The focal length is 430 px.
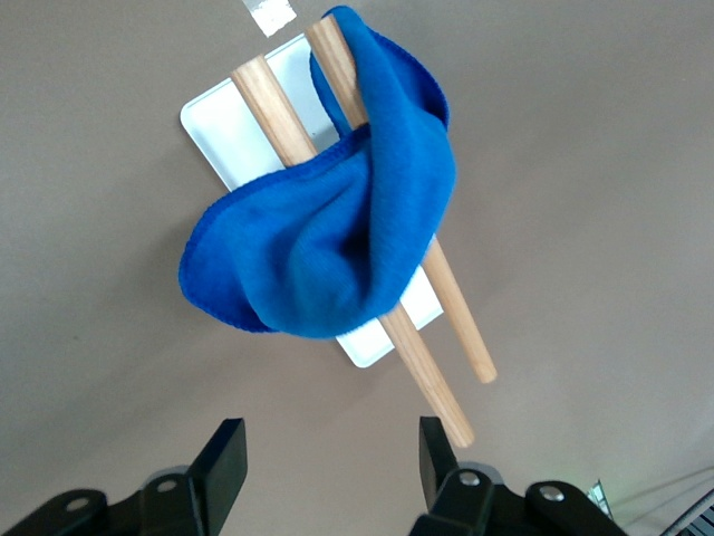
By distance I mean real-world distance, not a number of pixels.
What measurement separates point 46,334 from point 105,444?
97 mm

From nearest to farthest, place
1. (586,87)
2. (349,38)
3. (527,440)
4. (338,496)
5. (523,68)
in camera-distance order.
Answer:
(349,38) → (523,68) → (586,87) → (338,496) → (527,440)

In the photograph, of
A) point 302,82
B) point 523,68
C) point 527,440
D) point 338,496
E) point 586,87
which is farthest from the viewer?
point 527,440

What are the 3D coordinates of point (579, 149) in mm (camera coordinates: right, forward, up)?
(198, 388, 112)

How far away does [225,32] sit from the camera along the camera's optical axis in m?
0.267

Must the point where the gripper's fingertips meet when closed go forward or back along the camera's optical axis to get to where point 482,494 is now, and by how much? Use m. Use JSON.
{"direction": "back", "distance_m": 0.058}

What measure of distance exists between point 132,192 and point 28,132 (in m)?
0.061

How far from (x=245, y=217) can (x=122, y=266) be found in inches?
5.76

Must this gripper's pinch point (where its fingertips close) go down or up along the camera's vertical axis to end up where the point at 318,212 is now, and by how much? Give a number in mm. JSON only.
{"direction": "up", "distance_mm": 86}

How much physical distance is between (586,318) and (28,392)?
1.631ft

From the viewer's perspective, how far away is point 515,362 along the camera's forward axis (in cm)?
44.3

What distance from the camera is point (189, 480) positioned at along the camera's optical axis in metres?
0.114

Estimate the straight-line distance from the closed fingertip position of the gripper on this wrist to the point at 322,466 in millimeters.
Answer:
261

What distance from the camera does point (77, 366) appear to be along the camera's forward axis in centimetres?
29.7

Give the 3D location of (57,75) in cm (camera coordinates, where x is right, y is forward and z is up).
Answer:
(-17.3, 24.5, 11.3)

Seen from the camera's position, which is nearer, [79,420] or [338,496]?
[79,420]

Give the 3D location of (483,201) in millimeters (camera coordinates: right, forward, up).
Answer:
(105, 370, 61)

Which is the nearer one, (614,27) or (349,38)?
(349,38)

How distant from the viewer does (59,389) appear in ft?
0.974

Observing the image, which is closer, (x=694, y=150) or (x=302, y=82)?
(x=302, y=82)

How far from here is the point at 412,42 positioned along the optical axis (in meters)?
0.308

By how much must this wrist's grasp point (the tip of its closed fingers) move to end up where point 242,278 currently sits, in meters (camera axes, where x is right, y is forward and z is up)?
(-0.044, 0.035, 0.060)

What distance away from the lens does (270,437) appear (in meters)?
0.368

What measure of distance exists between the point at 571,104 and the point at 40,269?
423 millimetres

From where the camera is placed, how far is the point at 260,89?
6.24 inches

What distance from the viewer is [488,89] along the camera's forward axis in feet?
1.113

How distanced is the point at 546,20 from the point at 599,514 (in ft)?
1.188
